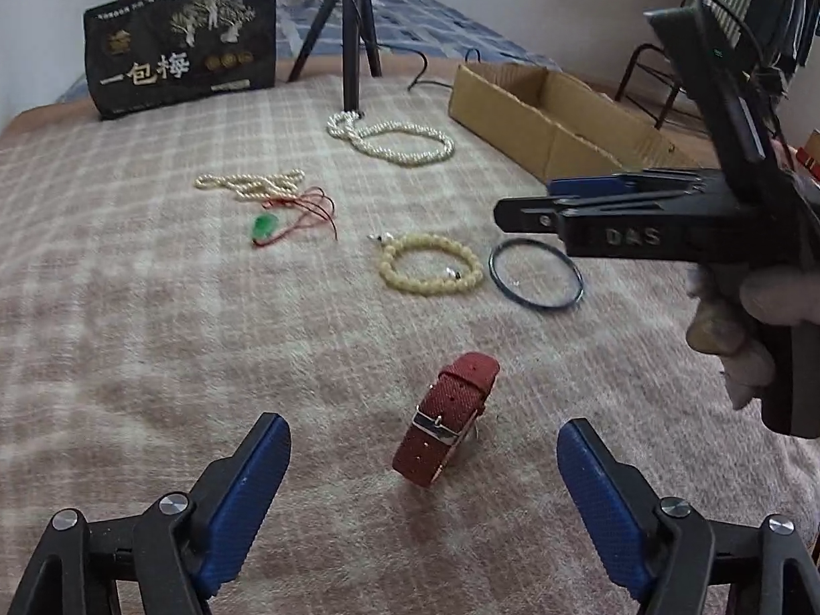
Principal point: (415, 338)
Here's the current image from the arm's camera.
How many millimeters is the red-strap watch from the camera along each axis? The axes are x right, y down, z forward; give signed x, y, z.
(13, 34, 154)
